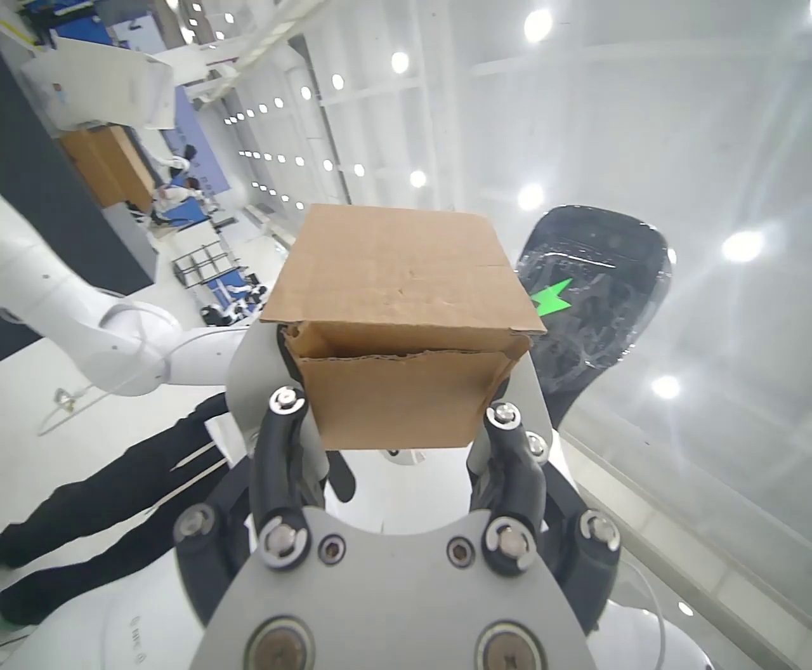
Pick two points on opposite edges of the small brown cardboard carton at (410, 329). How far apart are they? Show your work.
Physical size ≈ 7.3 cm
Opposite edges: (286, 325), (529, 334)
Apparent size = sqrt((529 - 286)^2 + (334 - 325)^2) = 243 px
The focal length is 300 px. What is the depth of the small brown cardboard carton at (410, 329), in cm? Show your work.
Depth = focal length * physical size / apparent size = 300 * 7.3 / 243 = 9.0 cm
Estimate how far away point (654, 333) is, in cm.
567.1
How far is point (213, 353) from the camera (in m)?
0.423
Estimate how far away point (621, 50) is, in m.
4.131
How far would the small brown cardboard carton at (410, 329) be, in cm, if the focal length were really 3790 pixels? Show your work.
Depth = focal length * physical size / apparent size = 3790 * 7.3 / 243 = 113.9 cm
